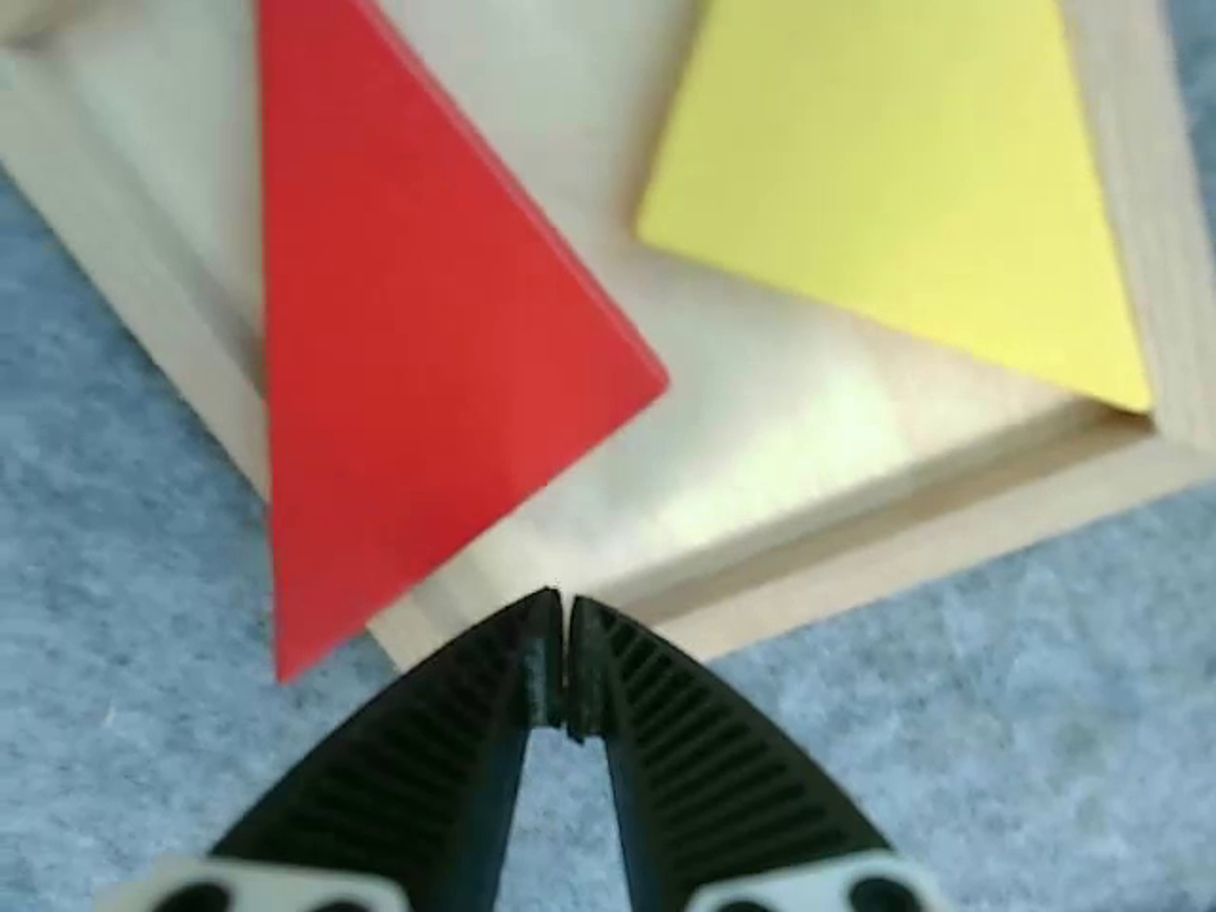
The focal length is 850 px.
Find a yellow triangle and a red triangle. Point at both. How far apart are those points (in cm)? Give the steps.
Yellow triangle: at (880, 160), depth ≈ 10.0 cm
Red triangle: at (449, 360), depth ≈ 11.2 cm
Gap in the image plane ≈ 5.7 cm
Depth gap = 11.2 − 10.0 = 1.2 cm
Distance = √(gap in the image plane² + depth gap²) = √(5.7² + 1.2²) = 5.8 cm
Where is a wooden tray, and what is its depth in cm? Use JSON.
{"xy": [825, 464], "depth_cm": 12.2}
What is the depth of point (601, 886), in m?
0.167
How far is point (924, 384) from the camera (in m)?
0.116
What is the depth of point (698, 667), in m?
0.105
